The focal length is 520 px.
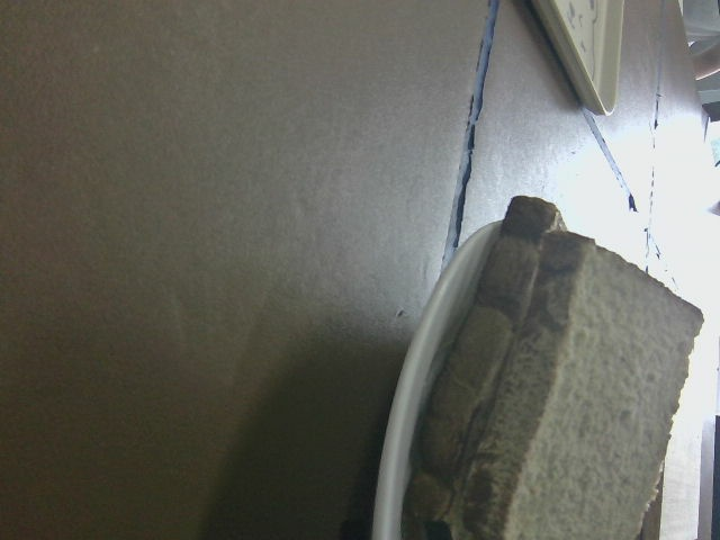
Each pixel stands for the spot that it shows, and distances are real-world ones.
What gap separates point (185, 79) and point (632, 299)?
154 mm

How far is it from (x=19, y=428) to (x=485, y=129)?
0.730 ft

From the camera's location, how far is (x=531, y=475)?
0.148m

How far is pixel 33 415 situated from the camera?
0.101 metres

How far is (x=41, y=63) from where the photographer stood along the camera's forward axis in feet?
0.334

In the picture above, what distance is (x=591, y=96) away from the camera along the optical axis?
1.163 ft

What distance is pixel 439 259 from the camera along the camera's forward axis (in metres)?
0.220

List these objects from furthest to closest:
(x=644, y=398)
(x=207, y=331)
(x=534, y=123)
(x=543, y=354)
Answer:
1. (x=534, y=123)
2. (x=644, y=398)
3. (x=543, y=354)
4. (x=207, y=331)

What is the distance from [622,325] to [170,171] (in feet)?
0.484

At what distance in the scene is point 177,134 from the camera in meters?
0.125

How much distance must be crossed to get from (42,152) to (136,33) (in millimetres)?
36

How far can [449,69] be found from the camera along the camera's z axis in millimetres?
226

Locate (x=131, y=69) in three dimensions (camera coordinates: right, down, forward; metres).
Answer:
(-0.051, -0.045, 0.116)

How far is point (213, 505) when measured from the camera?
0.433ft

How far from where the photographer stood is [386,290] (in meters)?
0.190

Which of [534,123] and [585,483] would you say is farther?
[534,123]

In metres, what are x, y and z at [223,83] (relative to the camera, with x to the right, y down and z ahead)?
(-0.035, -0.049, 0.135)

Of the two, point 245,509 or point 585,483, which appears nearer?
point 245,509

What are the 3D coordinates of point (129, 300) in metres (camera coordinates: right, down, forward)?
(-0.051, 0.006, 0.116)

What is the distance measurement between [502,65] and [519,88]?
23mm

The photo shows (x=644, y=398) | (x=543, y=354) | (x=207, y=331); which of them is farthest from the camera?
(x=644, y=398)

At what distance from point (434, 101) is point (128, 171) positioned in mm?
139
